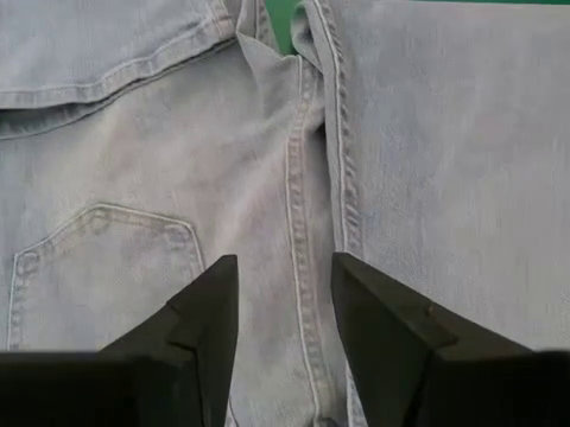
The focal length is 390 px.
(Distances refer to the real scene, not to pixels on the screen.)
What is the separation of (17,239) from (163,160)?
124 millimetres

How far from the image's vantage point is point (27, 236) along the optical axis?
257 mm

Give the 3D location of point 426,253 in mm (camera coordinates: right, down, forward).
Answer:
(90, 25, 255)

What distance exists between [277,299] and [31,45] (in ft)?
0.90

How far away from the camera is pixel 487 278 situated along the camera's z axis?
25.1 cm

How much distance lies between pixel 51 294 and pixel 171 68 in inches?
7.01

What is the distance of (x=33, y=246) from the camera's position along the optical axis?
0.829 ft

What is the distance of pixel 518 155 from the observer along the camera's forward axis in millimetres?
270

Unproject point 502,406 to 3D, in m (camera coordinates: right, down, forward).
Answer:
(0.026, 0.023, 0.048)

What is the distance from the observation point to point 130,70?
0.27 m

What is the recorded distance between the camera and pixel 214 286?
0.264 ft

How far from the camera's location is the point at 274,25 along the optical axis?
0.28 meters

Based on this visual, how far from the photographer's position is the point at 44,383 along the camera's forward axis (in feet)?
0.10

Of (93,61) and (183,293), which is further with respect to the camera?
(93,61)

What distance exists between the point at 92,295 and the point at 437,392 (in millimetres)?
230

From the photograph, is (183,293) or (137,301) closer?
(183,293)

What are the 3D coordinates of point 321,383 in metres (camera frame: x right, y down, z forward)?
(0.020, 0.095, 0.216)

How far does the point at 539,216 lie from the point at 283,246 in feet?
0.54

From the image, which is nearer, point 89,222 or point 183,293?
point 183,293

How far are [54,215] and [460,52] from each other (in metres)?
0.31

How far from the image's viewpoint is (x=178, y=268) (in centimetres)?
23.6
